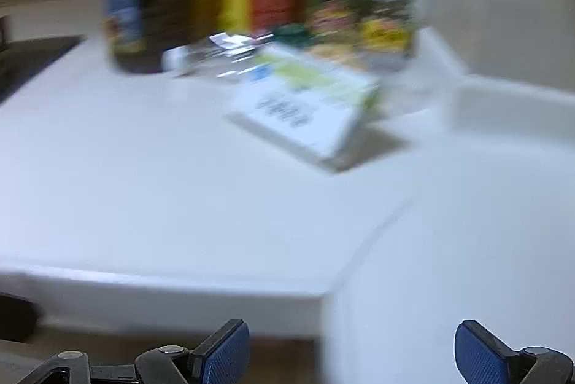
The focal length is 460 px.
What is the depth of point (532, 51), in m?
0.389
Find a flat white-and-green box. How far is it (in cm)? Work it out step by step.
Location: (305, 107)
Opposite edges: (280, 146), (326, 59)
Size in the image = √((326 − 280)² + (146 − 59)²) = 98 px
Real size ≈ 7.9 cm
Depth = focal length × real size ÷ size in the image = 460 × 7.9 ÷ 98 = 37.1 cm
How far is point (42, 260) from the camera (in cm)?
23.1
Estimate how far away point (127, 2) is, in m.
0.421
